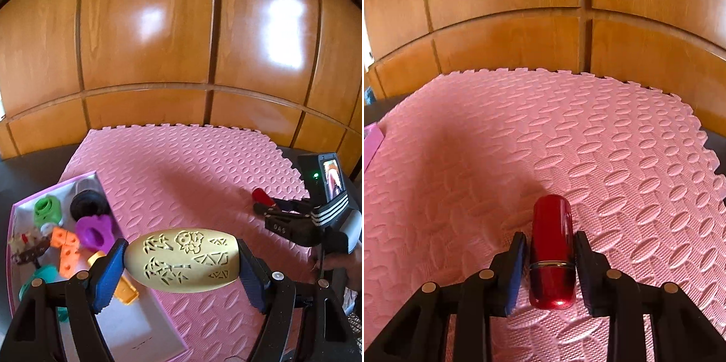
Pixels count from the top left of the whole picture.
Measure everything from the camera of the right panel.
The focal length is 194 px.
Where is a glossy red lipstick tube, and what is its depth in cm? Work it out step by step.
Pixel: (550, 249)
Edge pixels: (529, 252), (574, 252)
Size in pixels = 574 - 529 = 45 px
Real size ≈ 2.5 cm
Depth = focal length · real size / size in pixels = 194 · 2.5 / 45 = 10.8 cm
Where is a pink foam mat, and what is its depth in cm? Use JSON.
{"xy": [585, 156], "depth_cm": 18.4}
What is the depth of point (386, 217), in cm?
13.8
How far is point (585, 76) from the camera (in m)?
0.321
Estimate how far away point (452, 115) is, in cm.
24.3
